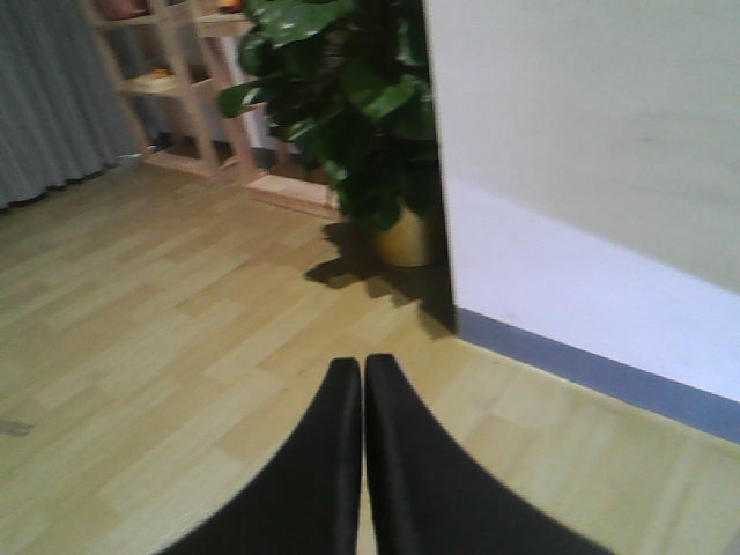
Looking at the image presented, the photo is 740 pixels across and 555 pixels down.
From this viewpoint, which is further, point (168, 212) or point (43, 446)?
point (168, 212)

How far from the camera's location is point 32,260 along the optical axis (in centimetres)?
212.3

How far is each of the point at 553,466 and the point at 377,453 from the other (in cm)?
124.8

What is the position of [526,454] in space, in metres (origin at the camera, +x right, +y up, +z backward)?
(0.363, -0.432, -1.236)

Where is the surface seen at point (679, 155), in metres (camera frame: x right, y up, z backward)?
(0.541, 0.165, -0.971)

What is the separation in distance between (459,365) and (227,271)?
1.017 m

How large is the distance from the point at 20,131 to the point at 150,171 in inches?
25.90

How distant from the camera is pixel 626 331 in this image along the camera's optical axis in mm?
1208

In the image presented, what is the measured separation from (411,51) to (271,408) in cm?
95.6

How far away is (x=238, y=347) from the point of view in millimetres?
1726

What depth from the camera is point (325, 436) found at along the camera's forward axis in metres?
0.086

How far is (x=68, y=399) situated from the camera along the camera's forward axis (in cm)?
135.6

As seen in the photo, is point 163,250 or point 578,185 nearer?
point 578,185

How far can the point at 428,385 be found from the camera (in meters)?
1.460

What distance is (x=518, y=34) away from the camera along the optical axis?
105.6 cm

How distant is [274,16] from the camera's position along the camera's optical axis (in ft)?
4.177
